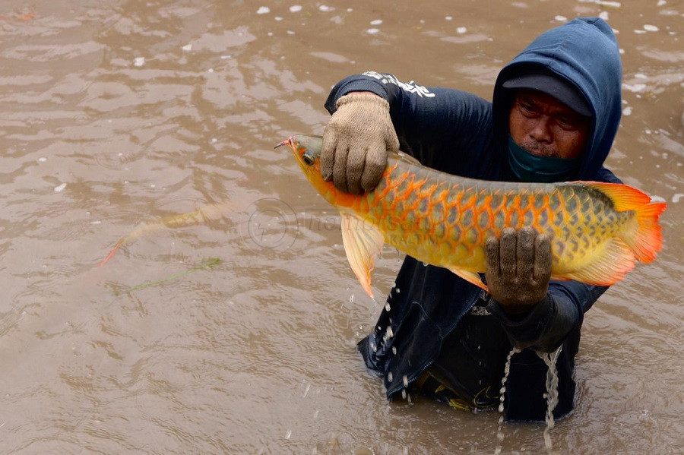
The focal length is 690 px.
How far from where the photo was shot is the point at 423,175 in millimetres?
2424

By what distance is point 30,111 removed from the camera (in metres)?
5.86

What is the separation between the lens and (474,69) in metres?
6.18

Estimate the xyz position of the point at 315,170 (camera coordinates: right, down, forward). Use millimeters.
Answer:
(-96, -208, 2516)

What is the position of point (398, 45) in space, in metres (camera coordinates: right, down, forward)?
(0.54, -1.73, 6.54)

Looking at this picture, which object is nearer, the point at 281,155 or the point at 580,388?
the point at 580,388

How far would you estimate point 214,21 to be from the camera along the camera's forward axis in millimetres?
6992

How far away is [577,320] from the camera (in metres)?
2.75

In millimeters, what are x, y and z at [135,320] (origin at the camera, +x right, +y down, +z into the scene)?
(-1181, 531, 3938)

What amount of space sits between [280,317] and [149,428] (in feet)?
3.30

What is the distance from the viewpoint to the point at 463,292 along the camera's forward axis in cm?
299

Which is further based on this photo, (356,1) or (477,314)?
(356,1)

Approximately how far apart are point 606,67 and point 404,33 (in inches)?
163

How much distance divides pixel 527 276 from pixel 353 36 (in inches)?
190

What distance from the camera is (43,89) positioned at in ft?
20.1

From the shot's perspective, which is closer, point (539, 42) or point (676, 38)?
point (539, 42)

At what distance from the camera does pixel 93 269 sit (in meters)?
4.28

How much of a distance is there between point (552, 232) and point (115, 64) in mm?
5194

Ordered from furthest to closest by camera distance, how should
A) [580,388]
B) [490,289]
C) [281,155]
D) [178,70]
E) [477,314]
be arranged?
[178,70] → [281,155] → [580,388] → [477,314] → [490,289]

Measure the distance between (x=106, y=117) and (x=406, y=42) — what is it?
2841 mm

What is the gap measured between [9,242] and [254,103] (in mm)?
2352

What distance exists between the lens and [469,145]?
311 cm

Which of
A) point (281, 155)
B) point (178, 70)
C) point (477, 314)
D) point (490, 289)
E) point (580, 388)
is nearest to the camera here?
point (490, 289)
